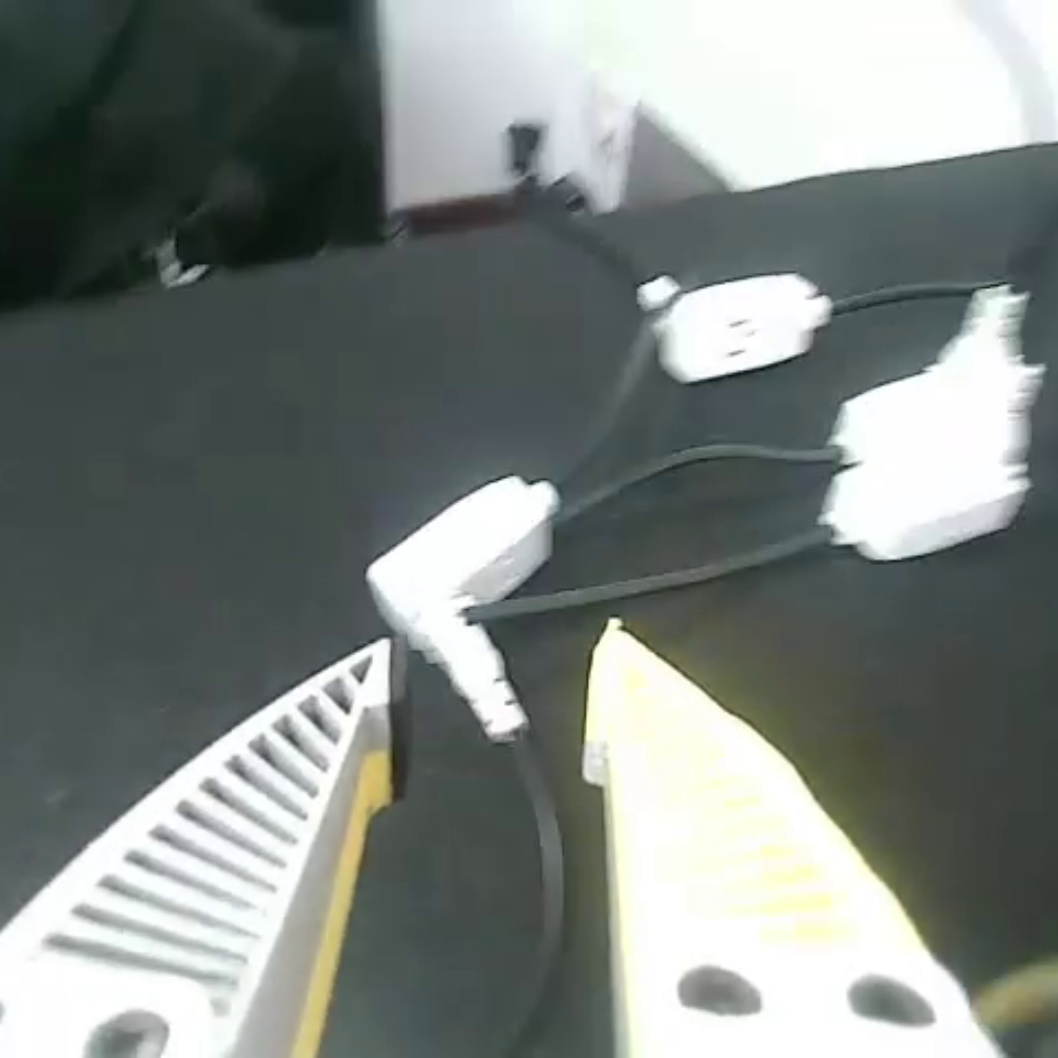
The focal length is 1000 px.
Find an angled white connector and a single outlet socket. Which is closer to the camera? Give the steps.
Angled white connector: at (468, 554), depth ≈ 28.7 cm
Single outlet socket: at (743, 329), depth ≈ 37.3 cm
Depths: 28.7 < 37.3
Closer: angled white connector
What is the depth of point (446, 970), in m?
0.232
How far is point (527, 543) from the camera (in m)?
0.291
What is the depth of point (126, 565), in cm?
32.8
